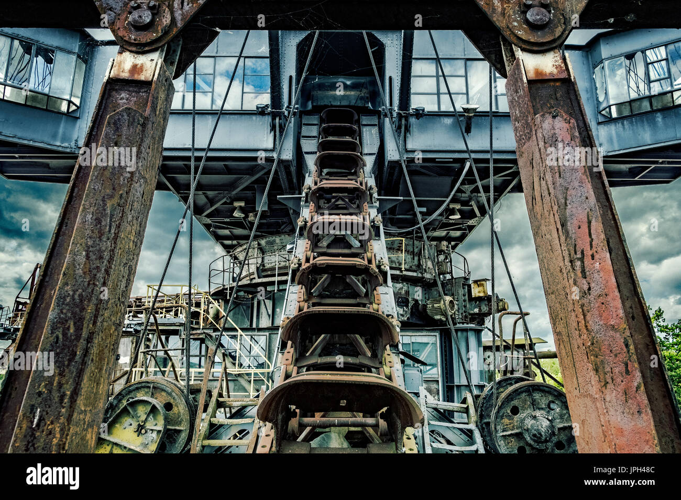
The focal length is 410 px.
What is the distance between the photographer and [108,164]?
212 centimetres

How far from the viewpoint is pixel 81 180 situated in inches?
86.7

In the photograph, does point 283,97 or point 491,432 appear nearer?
point 491,432

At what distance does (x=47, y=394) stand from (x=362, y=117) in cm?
1089

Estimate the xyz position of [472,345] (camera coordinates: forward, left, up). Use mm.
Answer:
(14039, -4581, -3293)

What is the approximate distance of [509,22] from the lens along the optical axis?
242 cm

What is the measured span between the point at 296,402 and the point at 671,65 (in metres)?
15.2

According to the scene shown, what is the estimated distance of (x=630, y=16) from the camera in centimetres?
252

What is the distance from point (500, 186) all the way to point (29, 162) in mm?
16199

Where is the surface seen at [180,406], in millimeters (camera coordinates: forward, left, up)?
(7535, 2975, -2916)

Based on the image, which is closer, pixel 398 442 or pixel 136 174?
pixel 136 174

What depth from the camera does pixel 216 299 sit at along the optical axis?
1781 centimetres

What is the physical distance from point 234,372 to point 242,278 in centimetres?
598

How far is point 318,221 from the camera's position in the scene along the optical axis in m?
6.16

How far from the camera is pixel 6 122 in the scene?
11.7 metres

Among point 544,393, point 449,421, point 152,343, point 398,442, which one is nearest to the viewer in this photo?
point 398,442

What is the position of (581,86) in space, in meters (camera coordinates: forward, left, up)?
(13.30, -7.91, 5.35)

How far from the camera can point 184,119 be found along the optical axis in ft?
41.0

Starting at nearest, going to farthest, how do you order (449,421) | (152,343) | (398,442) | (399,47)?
(398,442) < (449,421) < (399,47) < (152,343)

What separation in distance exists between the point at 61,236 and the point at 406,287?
13152 mm

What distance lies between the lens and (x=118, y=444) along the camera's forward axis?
7.27m

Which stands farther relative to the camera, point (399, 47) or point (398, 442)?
point (399, 47)

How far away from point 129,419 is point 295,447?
541cm
